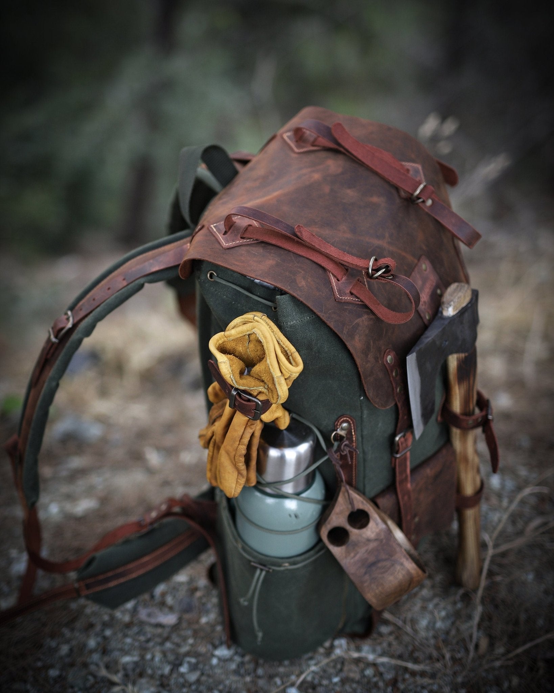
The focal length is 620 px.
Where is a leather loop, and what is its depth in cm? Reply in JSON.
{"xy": [328, 259], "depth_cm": 71.0}
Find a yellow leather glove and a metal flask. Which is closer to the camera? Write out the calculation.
Yellow leather glove: pixel (255, 376), depth ≈ 68.6 cm
Metal flask: pixel (275, 510), depth ≈ 78.2 cm
Compare the depths: 68.6 < 78.2
Closer to the camera: yellow leather glove
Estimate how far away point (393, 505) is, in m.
0.83
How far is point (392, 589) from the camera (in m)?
0.79
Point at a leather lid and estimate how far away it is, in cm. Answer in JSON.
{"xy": [340, 225], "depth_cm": 74.4}
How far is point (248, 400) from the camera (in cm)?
67.9
